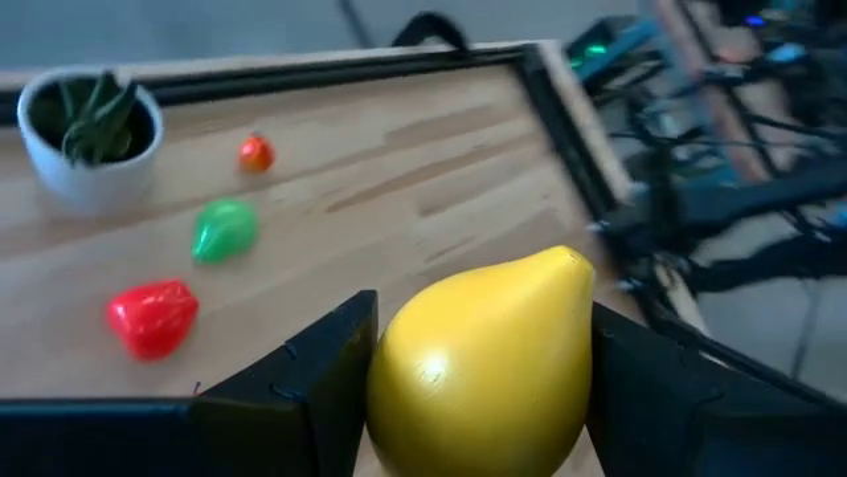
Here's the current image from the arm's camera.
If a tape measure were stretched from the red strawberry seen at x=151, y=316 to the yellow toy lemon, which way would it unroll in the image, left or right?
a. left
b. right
b.
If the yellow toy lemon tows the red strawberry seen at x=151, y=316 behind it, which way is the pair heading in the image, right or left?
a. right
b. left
a.
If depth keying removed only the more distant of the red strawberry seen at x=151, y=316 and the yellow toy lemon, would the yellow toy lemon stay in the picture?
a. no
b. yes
b.
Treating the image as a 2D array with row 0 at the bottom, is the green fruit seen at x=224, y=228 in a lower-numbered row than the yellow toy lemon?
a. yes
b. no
b.
